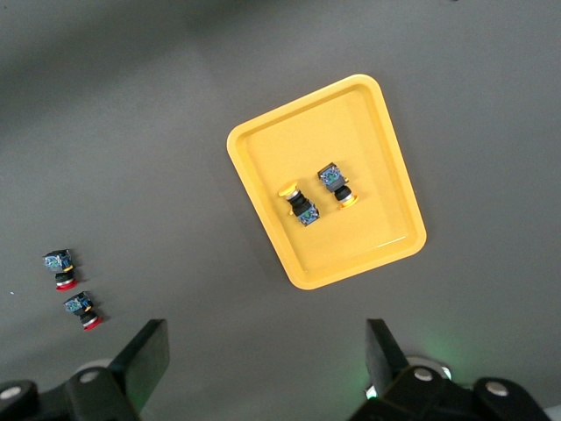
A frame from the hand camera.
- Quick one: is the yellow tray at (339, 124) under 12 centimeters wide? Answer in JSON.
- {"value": false}
